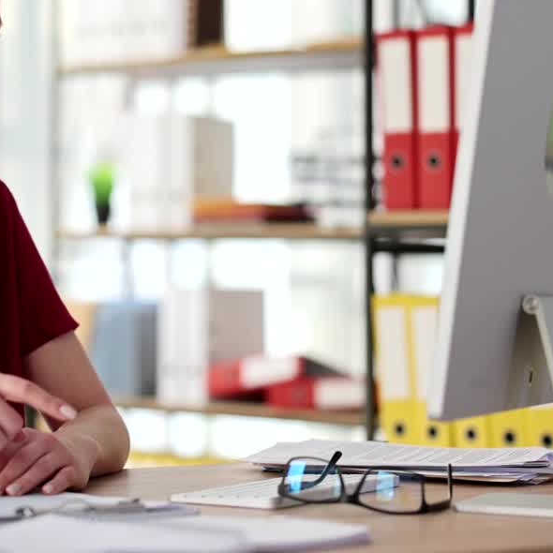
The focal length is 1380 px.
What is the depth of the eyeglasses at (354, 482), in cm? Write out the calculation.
Opposite edges: (282, 473), (453, 492)
Real span ≈ 16.2 cm
Apparent span = √((453 − 282)² + (492 − 473)²) = 172 px
Depth = focal length × real span / apparent span = 1380 × 16.2 / 172 = 130.0 cm
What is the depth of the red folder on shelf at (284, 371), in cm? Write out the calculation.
Opposite edges: (208, 394), (343, 372)
Real span ≈ 35.2 cm
Apparent span = √((343 − 208)² + (394 − 372)²) = 137 px
Depth = focal length × real span / apparent span = 1380 × 35.2 / 137 = 354.6 cm
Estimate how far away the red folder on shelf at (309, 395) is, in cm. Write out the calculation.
Opposite edges: (265, 393), (365, 393)
Real span ≈ 24.8 cm
Apparent span = 365 − 265 = 100 px
Depth = focal length × real span / apparent span = 1380 × 24.8 / 100 = 342.2 cm
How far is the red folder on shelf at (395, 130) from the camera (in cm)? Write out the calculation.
Opposite edges: (395, 30), (396, 210)
Real span ≈ 39.1 cm
Apparent span = √((396 − 395)² + (210 − 30)²) = 180 px
Depth = focal length × real span / apparent span = 1380 × 39.1 / 180 = 299.8 cm
